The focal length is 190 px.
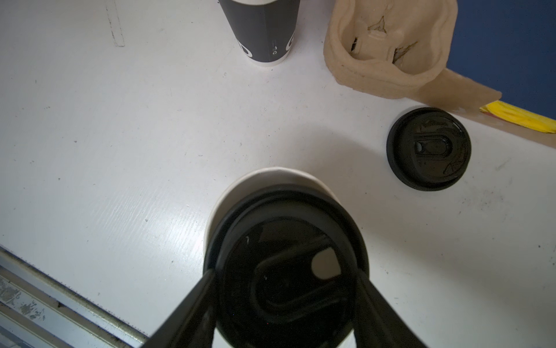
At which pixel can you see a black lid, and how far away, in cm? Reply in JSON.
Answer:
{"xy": [286, 256], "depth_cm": 9.2}

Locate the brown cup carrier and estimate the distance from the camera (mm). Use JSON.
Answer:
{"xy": [385, 51], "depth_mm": 209}

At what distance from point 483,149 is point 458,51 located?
11.3cm

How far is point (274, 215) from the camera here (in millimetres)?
96

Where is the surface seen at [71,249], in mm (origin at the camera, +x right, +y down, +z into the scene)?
(-243, 85, 221)

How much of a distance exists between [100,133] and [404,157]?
1.150 feet

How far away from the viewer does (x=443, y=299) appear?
21.3cm

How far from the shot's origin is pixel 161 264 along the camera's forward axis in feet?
0.718

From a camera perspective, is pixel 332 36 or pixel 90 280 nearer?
pixel 332 36

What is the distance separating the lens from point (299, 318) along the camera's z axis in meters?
0.090

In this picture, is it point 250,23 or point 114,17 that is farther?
point 114,17

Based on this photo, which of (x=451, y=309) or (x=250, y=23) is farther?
(x=451, y=309)

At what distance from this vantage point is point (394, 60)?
0.687 ft

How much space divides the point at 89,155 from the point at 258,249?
262 mm

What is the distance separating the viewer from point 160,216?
22.3cm

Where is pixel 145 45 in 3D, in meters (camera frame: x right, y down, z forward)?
(-0.173, -0.143, 0.241)

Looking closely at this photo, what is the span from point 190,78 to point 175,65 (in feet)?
0.082

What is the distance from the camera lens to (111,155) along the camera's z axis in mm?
230

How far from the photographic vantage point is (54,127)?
23.3cm
